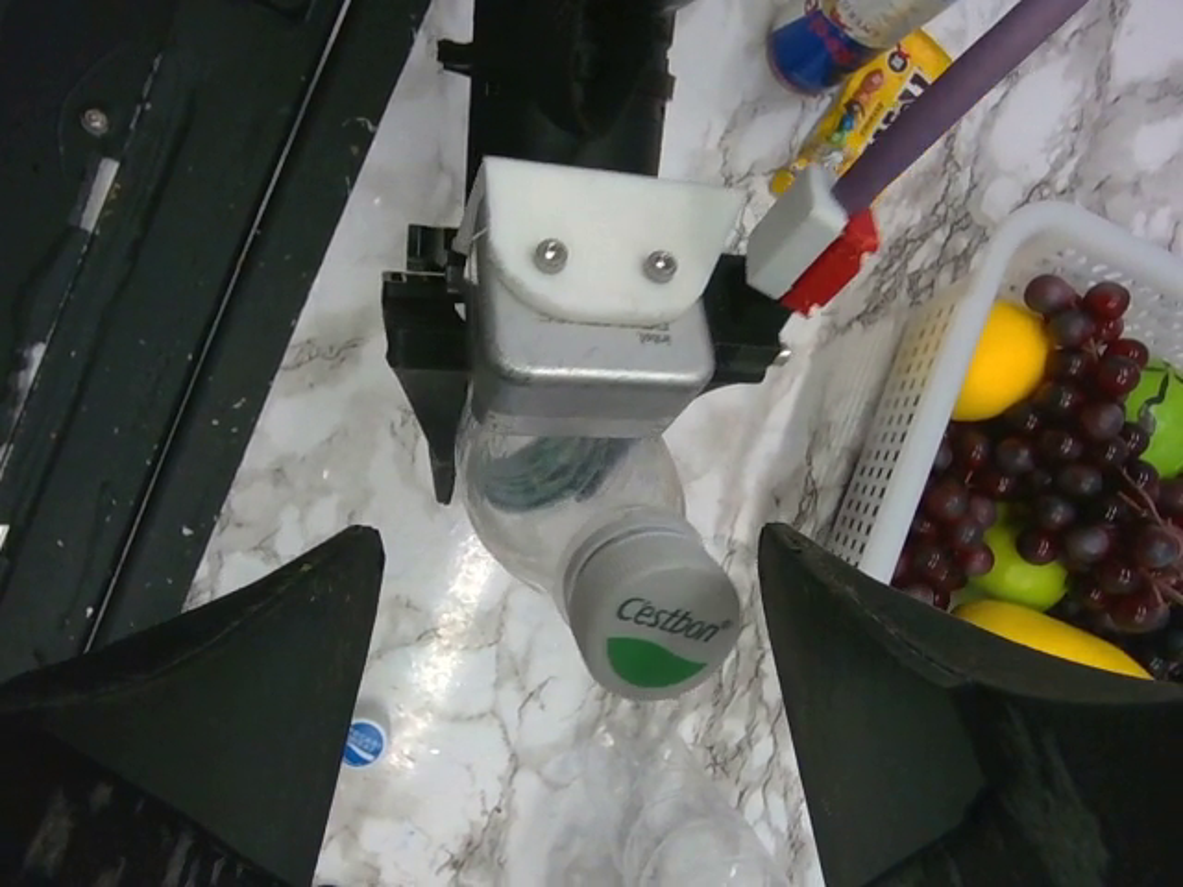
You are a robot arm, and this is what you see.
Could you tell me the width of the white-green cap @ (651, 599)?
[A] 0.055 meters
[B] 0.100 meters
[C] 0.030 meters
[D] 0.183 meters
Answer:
[C]
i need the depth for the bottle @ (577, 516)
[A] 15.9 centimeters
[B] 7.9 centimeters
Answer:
[A]
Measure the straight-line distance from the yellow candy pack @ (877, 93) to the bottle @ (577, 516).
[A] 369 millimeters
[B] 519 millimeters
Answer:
[A]
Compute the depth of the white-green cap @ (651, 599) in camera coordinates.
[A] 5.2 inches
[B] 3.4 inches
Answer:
[A]
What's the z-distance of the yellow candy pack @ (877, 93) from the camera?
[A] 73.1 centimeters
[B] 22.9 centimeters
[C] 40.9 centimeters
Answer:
[C]
